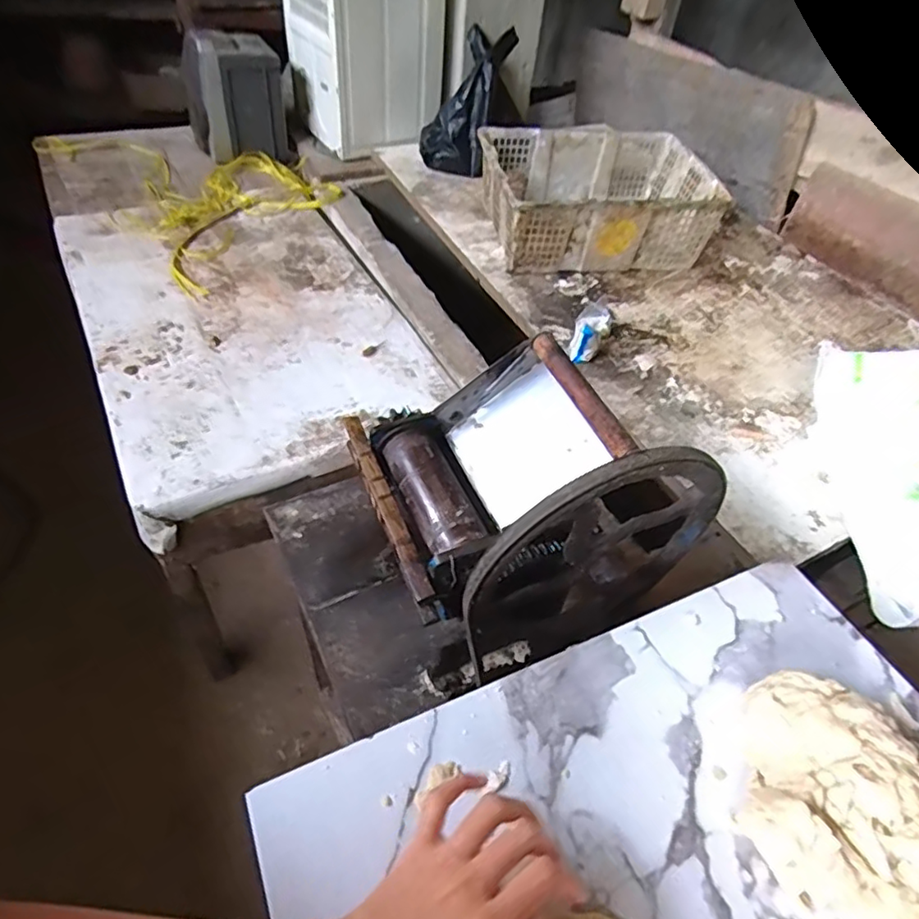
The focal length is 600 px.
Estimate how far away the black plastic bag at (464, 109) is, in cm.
147.9
